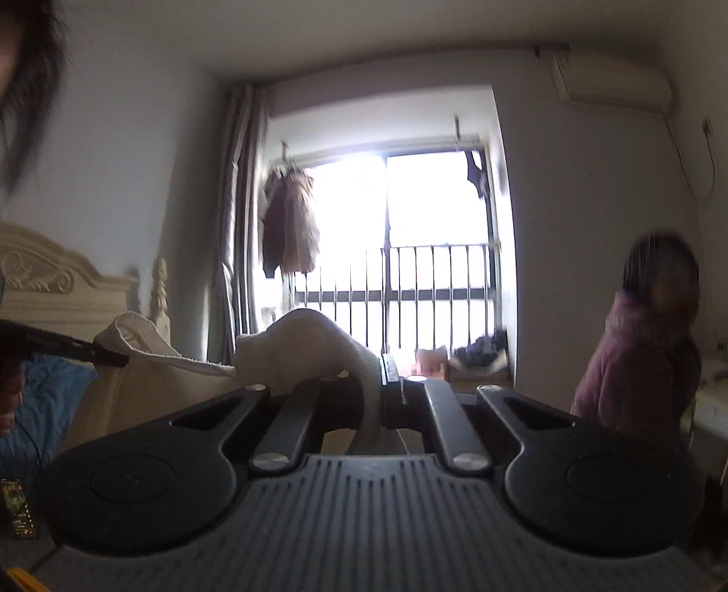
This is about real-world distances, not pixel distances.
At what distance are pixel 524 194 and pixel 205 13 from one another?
202.0cm

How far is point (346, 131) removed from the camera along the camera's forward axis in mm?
2200

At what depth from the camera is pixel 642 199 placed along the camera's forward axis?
1.330m

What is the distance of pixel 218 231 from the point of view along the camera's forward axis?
73.28 inches

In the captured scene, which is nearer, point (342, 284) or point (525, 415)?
point (525, 415)

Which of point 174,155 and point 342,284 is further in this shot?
point 342,284

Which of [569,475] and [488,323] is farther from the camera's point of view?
[488,323]

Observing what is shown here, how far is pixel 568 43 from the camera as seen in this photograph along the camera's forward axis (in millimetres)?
1392

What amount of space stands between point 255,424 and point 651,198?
201.2 cm

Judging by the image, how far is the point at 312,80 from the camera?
1972mm

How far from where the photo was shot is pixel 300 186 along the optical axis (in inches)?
88.84

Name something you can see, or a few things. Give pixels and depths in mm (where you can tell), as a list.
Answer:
- barred window (401, 254)
- curtain (237, 236): 1955 mm

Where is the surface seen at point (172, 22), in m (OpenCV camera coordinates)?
(-1.151, -1.508, 1.309)

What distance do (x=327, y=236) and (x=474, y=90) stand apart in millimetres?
1486

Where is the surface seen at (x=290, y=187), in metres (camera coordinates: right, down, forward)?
(-0.537, -0.632, 2.214)

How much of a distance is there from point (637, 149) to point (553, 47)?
0.779 meters

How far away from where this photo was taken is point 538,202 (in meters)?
1.526

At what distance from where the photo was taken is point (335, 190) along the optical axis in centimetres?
251.9
